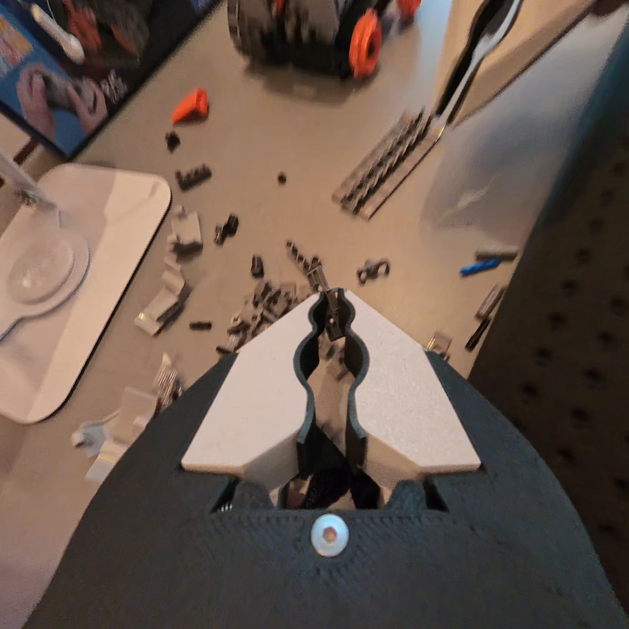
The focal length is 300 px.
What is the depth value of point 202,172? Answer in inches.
11.0 in

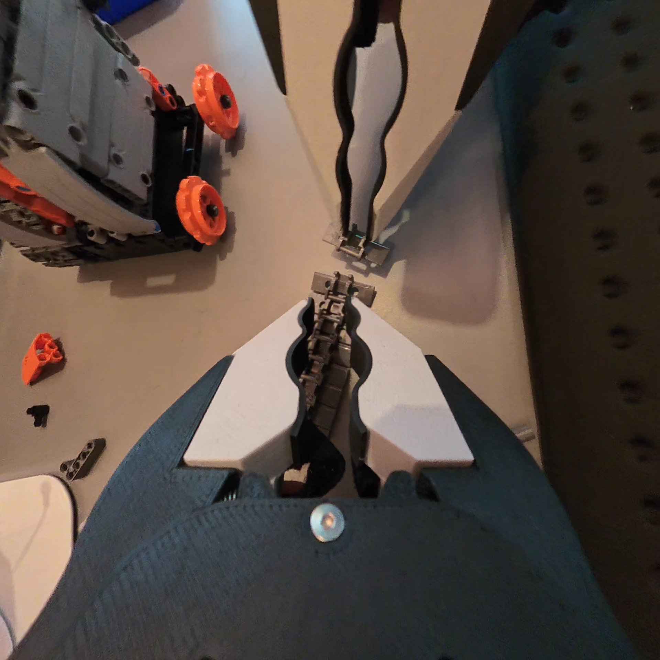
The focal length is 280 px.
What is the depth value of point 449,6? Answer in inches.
3.1 in

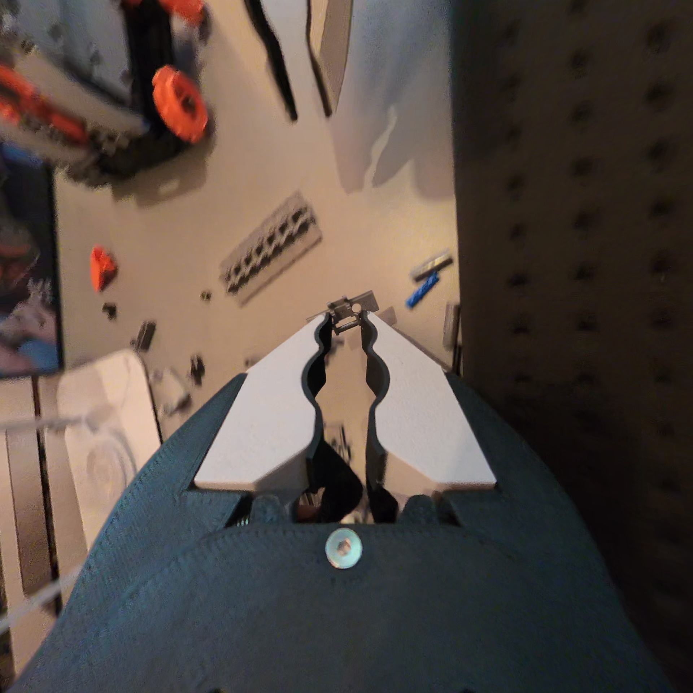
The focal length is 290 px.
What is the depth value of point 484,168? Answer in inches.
5.4 in

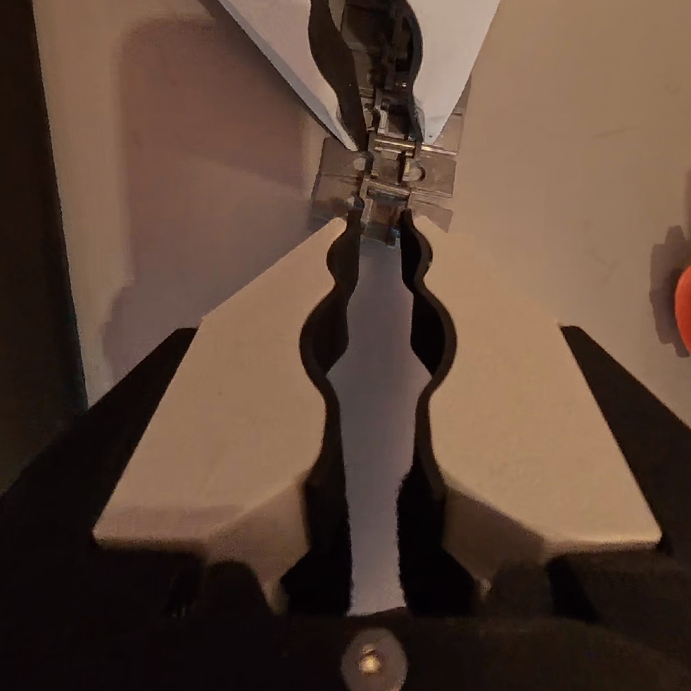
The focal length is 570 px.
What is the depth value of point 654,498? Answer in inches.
2.7 in

